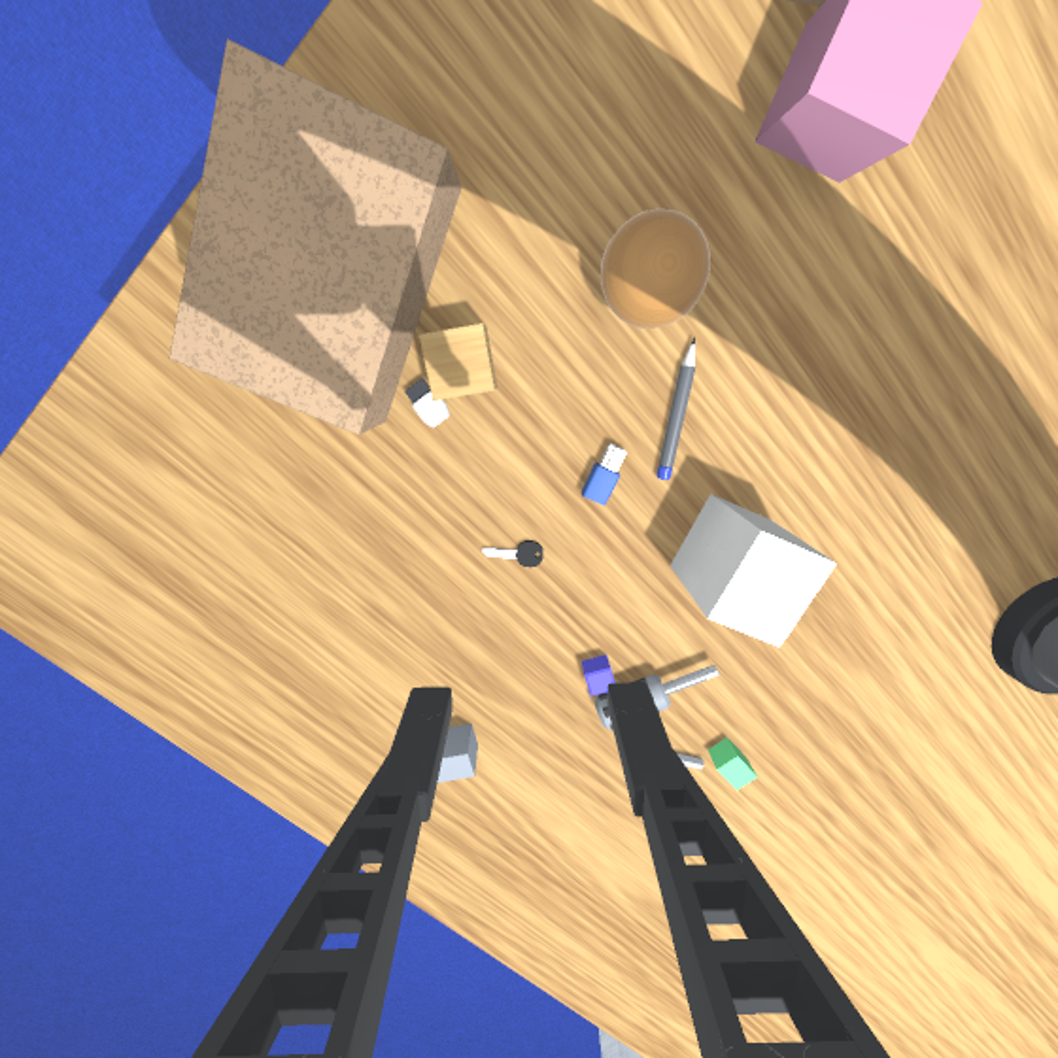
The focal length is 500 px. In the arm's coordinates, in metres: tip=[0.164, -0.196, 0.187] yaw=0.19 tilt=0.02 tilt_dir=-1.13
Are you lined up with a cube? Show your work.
Cube: pixel (458, 361)
Spot straight below the gripper: (524, 488)
Gap right in the image ≈ -0.034 m
Gap up in the image ≈ 0.082 m
Image right, in the arm's axes = (cos(yaw), sin(yaw)) = (cos(0.19), sin(0.19)) = (0.982, 0.189)
Image up, in the arm's axes = (-sin(yaw), cos(yaw)) = (-0.189, 0.982)
Move = gap right × image right + gap up × image up = -0.034 × (0.982, 0.189) + 0.082 × (-0.189, 0.982) = (-0.049, 0.074) m
Goal = tip + move = (0.164, -0.196) + (-0.049, 0.074) = (0.115, -0.122) m
Distance to move = √((-0.049)² + 0.074²) = 0.089 m
Lined up (within 0.02 m)? 0.089 ≥ 0.02, so no
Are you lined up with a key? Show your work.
Key: pixel (520, 552)
Spot straight below the gripper: (524, 488)
Gap right in the image ≈ -0.003 m
Gap up in the image ≈ -0.044 m
Image right, in the arm's axes = (cos(yaw), sin(yaw)) = (cos(0.19), sin(0.19)) = (0.982, 0.189)
Image up, in the arm's axes = (-sin(yaw), cos(yaw)) = (-0.189, 0.982)
Move = gap right × image right + gap up × image up = -0.003 × (0.982, 0.189) + (-0.044) × (-0.189, 0.982) = (0.005, -0.044) m
Goal = tip + move = (0.164, -0.196) + (0.005, -0.044) = (0.169, -0.240) m
Distance to move = √(0.005² + (-0.044)²) = 0.044 m
Lined up (within 0.02 m)? 0.044 ≥ 0.02, so no
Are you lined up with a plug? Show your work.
Plug: pixel (603, 475)
Spot straight below the gripper: (524, 488)
Gap right in the image ≈ 0.051 m
Gap up in the image ≈ 0.011 m
Image right, in the arm's axes = (cos(yaw), sin(yaw)) = (cos(0.19), sin(0.19)) = (0.982, 0.189)
Image up, in the arm's axes = (-sin(yaw), cos(yaw)) = (-0.189, 0.982)
Move = gap right × image right + gap up × image up = 0.051 × (0.982, 0.189) + 0.011 × (-0.189, 0.982) = (0.048, 0.020) m
Goal = tip + move = (0.164, -0.196) + (0.048, 0.020) = (0.212, -0.176) m
Distance to move = √(0.048² + 0.020²) = 0.052 m
Lined up (within 0.02 m)? 0.052 ≥ 0.02, so no
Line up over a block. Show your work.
Block: pixel (749, 571)
Spot straight below the gripper: (524, 488)
Gap right in the image ≈ 0.122 m
Gap up in the image ≈ -0.031 m
Image right, in the arm's axes = (cos(yaw), sin(yaw)) = (cos(0.19), sin(0.19)) = (0.982, 0.189)
Image up, in the arm's axes = (-sin(yaw), cos(yaw)) = (-0.189, 0.982)
Move = gap right × image right + gap up × image up = 0.122 × (0.982, 0.189) + (-0.031) × (-0.189, 0.982) = (0.126, -0.007) m
Goal = tip + move = (0.164, -0.196) + (0.126, -0.007) = (0.290, -0.203) m
Distance to move = √(0.126² + (-0.007)²) = 0.126 m
Lined up already (within 0.02 m)? 0.126 ≥ 0.02, so no
